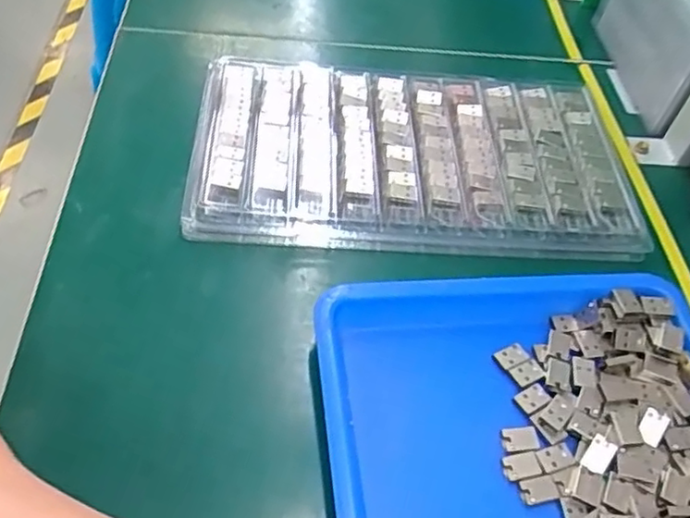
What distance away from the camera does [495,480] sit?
317mm

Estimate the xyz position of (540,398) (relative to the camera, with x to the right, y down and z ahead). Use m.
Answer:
(0.104, 0.074, 0.343)

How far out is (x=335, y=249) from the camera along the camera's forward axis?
15.91 inches

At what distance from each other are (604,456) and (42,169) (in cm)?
171.4

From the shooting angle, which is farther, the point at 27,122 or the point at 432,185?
the point at 27,122

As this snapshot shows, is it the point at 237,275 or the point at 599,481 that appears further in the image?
the point at 237,275

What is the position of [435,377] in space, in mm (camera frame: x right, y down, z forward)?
(49, 65, 351)

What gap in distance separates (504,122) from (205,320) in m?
0.256

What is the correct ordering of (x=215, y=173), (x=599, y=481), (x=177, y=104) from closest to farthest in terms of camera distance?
(x=599, y=481) < (x=215, y=173) < (x=177, y=104)

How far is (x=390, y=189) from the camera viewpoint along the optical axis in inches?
16.56

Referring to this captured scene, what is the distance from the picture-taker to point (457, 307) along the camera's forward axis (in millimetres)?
363

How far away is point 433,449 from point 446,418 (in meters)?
0.017

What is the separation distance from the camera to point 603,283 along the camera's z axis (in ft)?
1.222

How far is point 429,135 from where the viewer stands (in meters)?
0.454

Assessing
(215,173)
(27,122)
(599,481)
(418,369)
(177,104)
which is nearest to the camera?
(599,481)

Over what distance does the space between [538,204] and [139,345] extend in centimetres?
26.3

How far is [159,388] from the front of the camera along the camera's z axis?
0.339 metres

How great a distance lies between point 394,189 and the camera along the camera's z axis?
0.420m

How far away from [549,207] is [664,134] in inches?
6.01

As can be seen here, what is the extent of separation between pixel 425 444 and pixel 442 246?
0.426ft

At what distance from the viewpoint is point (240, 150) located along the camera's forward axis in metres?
0.425

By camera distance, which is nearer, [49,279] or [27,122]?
[49,279]

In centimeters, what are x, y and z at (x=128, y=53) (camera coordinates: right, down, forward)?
(-17.4, -16.5, 51.7)
